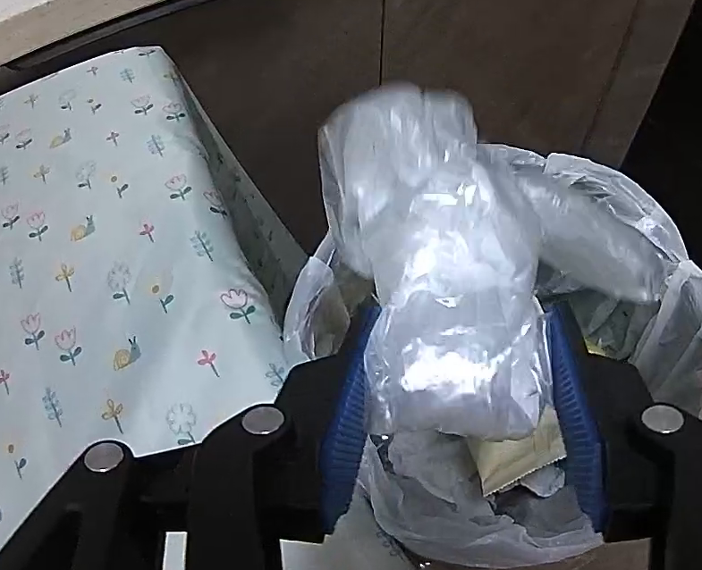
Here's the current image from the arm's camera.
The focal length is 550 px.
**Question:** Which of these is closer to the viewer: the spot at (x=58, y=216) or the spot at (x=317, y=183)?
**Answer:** Pretty sure it's the spot at (x=58, y=216).

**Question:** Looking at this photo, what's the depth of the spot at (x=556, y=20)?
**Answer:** 70cm from the camera.

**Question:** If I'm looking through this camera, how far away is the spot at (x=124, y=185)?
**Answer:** About 35cm.

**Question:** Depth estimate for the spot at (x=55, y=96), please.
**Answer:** It's roughly 40cm from the lens.

